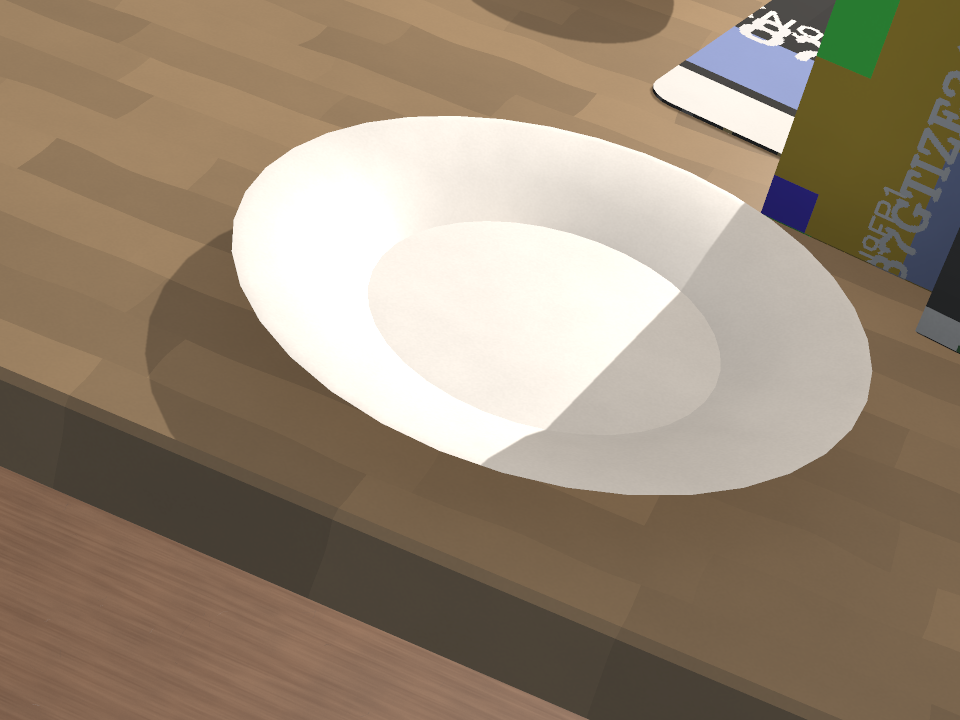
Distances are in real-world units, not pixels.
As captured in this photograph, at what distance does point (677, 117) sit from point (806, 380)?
15.9cm

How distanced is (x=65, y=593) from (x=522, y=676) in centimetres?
88.1

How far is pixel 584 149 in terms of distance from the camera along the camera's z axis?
53.0 centimetres

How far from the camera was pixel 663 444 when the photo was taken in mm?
431

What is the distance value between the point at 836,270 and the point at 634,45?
137 millimetres

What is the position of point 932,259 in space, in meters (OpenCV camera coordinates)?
(0.131, -0.029, 0.529)

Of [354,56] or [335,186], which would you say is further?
[354,56]

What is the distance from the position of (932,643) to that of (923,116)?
0.554 ft

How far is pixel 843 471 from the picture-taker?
1.491 ft

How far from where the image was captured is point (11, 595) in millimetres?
1221

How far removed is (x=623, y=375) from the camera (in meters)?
0.460

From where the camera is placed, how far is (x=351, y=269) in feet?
1.537

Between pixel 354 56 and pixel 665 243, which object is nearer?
pixel 665 243

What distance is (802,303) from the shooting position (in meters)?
0.489

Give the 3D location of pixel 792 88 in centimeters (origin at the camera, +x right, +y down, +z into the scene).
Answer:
(10.7, -9.3, 62.9)

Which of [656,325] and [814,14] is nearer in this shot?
[656,325]

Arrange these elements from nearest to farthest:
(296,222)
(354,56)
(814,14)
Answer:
1. (296,222)
2. (354,56)
3. (814,14)

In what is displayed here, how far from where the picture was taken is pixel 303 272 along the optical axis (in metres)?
0.453

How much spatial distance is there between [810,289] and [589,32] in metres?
0.176

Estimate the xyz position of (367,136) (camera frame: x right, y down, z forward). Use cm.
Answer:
(-3.1, -6.2, 50.7)

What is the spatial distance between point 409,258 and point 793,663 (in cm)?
15.5

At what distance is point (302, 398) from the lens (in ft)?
1.415

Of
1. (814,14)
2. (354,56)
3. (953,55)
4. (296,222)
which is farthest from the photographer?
(814,14)
